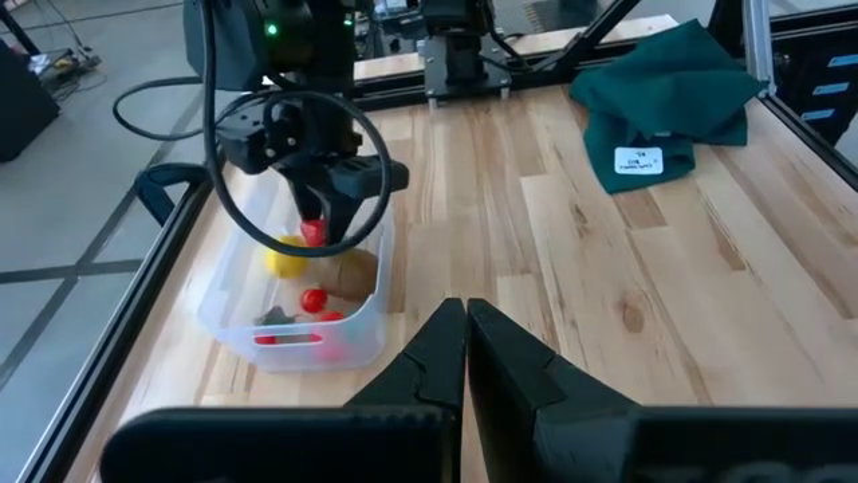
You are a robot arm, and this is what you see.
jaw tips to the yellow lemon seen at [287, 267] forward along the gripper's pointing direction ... 30.0 centimeters
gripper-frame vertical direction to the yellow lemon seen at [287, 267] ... down
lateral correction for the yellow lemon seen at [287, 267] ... left
